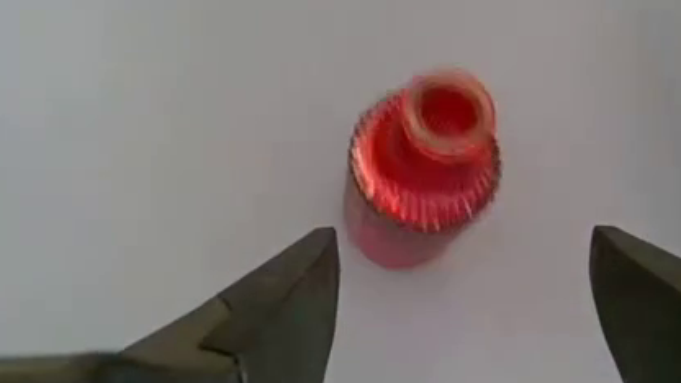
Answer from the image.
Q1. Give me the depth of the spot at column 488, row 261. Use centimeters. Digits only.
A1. 27.5

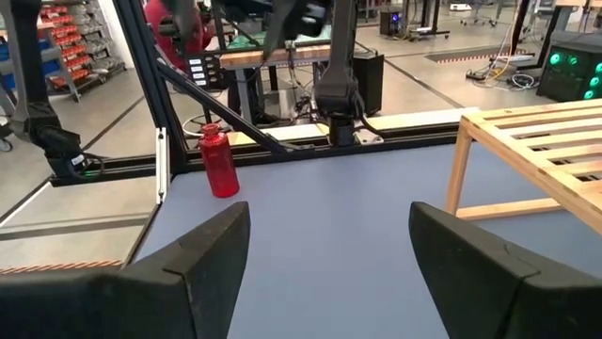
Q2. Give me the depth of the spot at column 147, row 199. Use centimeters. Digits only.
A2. 210.8

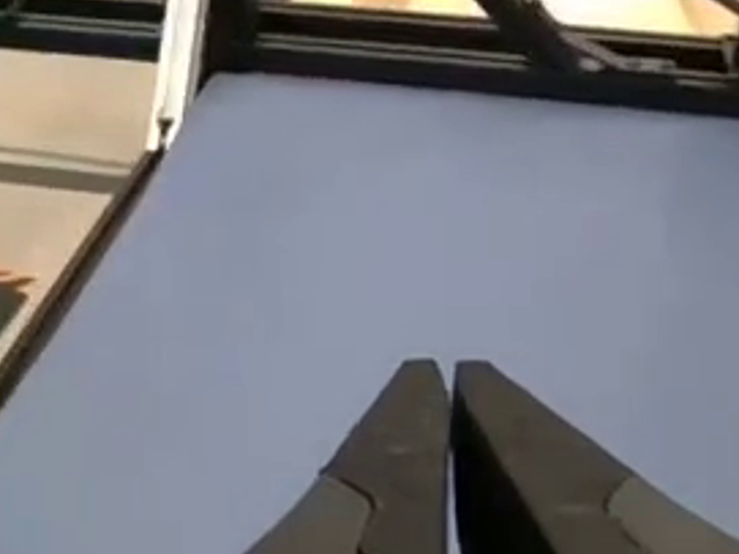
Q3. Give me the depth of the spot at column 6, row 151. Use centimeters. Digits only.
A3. 204.2

